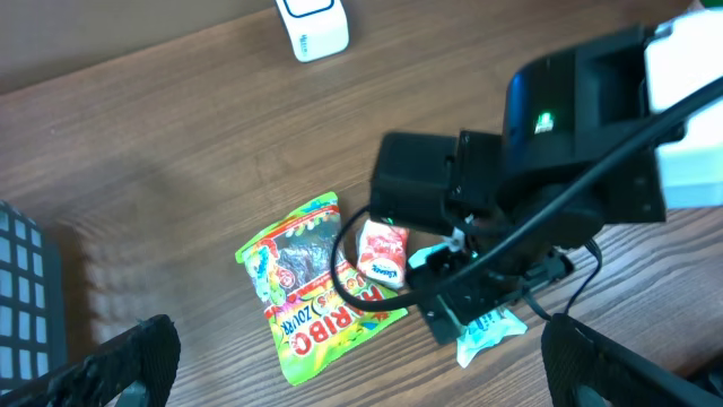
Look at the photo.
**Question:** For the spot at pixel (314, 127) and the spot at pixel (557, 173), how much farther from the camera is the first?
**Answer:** 37.2 centimetres.

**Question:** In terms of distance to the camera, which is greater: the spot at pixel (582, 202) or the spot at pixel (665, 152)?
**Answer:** The spot at pixel (582, 202).

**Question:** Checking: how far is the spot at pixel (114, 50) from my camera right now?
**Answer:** 58.4 centimetres.

